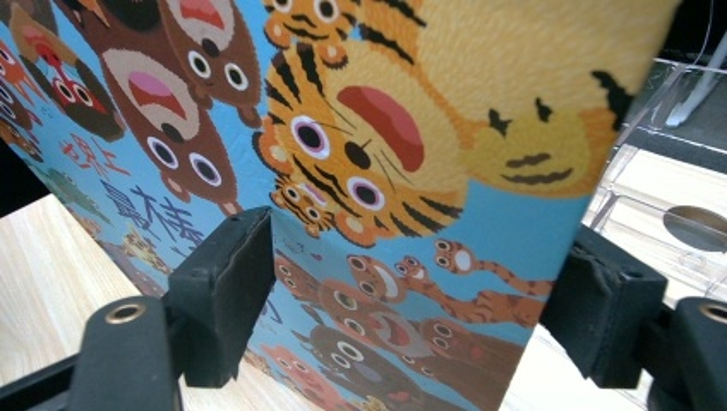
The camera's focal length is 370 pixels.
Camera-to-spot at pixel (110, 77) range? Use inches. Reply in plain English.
From the lens, the spot at pixel (110, 77) is about 3.7 inches away.
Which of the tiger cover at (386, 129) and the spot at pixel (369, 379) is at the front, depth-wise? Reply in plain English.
Between the spot at pixel (369, 379) and the tiger cover at (386, 129), the nearer to the camera turns out to be the tiger cover at (386, 129).
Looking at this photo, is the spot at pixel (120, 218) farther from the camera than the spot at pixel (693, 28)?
No.
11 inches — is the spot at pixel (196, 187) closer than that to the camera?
Yes.
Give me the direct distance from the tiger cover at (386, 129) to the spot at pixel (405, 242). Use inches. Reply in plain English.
The tiger cover at (386, 129) and the spot at pixel (405, 242) sit about 1.0 inches from each other.
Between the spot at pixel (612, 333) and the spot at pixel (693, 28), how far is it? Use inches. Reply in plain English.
The spot at pixel (693, 28) and the spot at pixel (612, 333) sit about 83.6 inches from each other.
